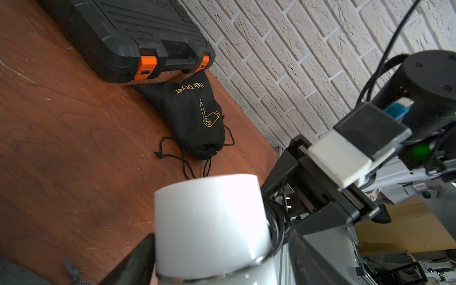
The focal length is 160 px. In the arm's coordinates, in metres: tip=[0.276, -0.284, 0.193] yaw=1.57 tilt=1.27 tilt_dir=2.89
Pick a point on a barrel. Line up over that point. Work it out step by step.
Barrel: pixel (207, 222)
Where the gripper would land: (224, 237)
Gap right in the picture ≈ -0.026 m
Gap up in the picture ≈ -0.002 m
Picture right, in the arm's axes = (cos(yaw), sin(yaw)) = (cos(1.57), sin(1.57)) = (0.001, 1.000)
Picture up, in the arm's axes = (-sin(yaw), cos(yaw)) = (-1.000, 0.001)
Move = gap right * picture right + gap up * picture up = -0.026 * (0.001, 1.000) + (-0.002) * (-1.000, 0.001) = (0.002, -0.026) m
Target = tip + move = (0.276, -0.284) + (0.002, -0.026) = (0.278, -0.310) m
Length of the move = sqrt(0.002^2 + (-0.026)^2) = 0.026 m
Already lined up (within 0.02 m)? 0.026 >= 0.02, so no
